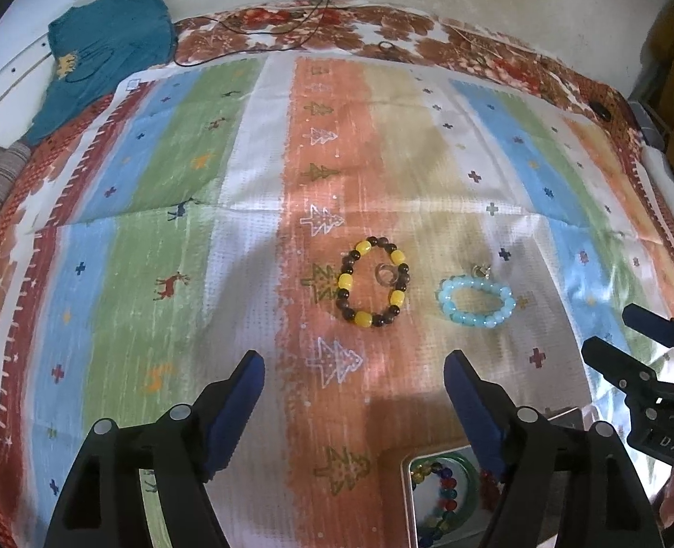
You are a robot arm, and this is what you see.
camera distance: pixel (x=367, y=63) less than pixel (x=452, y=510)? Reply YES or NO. NO
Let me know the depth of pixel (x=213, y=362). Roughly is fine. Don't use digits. twenty centimetres
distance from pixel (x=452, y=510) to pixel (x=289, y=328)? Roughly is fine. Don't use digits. twenty centimetres
